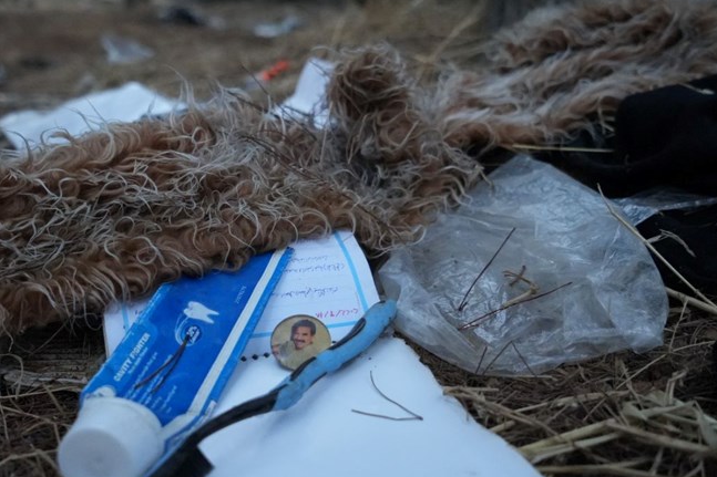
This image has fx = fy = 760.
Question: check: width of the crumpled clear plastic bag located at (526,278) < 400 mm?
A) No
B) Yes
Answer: B

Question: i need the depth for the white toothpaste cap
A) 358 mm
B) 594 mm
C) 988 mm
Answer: A

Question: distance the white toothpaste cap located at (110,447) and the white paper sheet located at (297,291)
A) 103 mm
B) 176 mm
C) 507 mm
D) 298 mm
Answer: B

